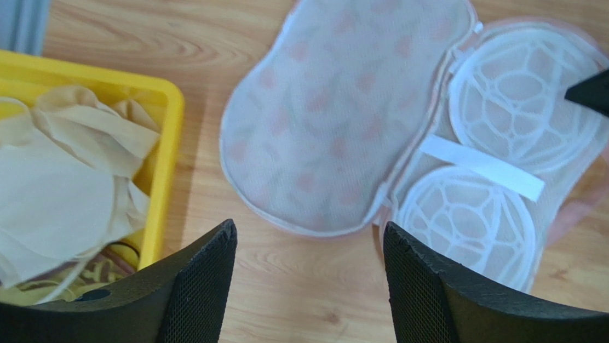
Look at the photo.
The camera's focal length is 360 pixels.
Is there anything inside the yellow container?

Yes, pale cloth-like items.

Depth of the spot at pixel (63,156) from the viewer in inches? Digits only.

13.0

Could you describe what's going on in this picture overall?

A pale fabric item with a faint reddish pattern lies open on a wooden surface, with mesh-like round panels on its right half. To the left is a yellow container holding white and beige cloth-like items. Dark gripper fingers reach in from the bottom of the view.

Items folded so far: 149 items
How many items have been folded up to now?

149 items

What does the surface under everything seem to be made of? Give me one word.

Wood

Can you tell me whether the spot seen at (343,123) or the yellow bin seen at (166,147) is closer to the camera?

yellow bin

